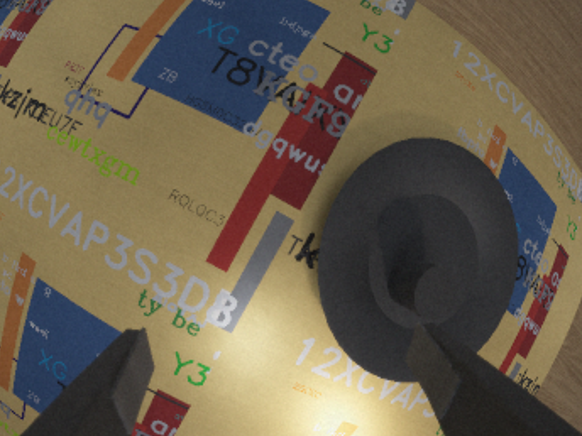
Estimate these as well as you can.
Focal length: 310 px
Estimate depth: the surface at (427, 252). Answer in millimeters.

The camera is 197mm from the surface at (427, 252).

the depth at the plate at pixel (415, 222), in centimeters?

That's 19.5cm.

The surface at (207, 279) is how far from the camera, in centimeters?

The surface at (207, 279) sits about 17.9cm away.

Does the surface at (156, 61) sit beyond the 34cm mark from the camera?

No

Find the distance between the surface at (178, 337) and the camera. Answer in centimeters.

Looks like 17.5cm.

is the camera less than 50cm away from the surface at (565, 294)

Yes

